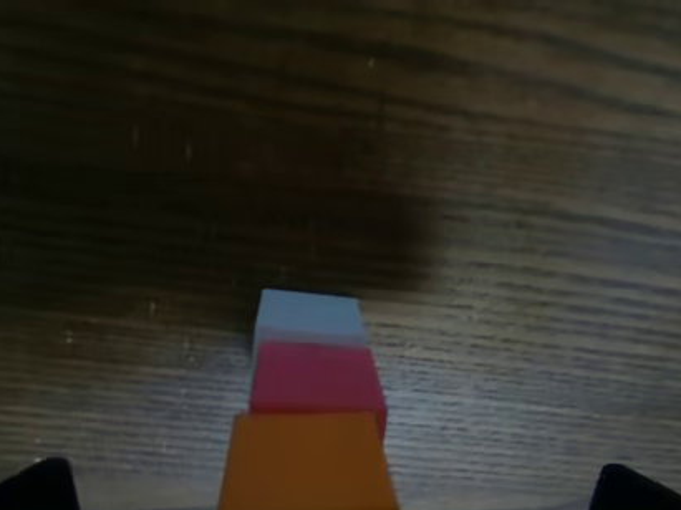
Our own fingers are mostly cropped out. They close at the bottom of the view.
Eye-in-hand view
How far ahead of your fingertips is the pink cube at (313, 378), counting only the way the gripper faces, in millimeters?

20 mm or so.

